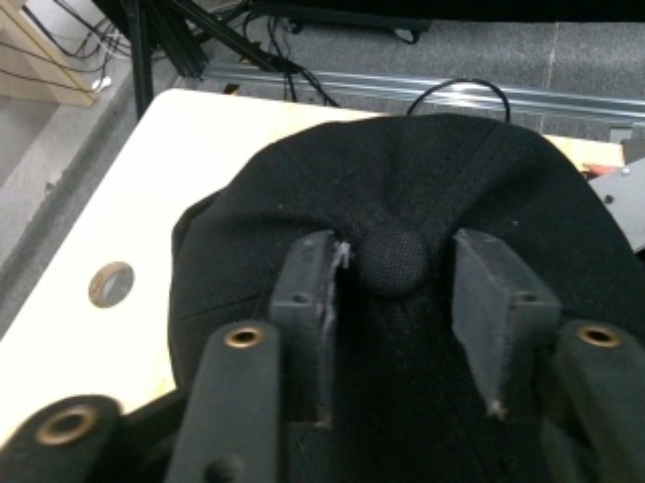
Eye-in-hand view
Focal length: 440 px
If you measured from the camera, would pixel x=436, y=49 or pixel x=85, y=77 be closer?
pixel x=436, y=49
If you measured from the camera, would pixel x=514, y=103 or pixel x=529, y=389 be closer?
pixel x=529, y=389
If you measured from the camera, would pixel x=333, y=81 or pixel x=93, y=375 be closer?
pixel x=93, y=375
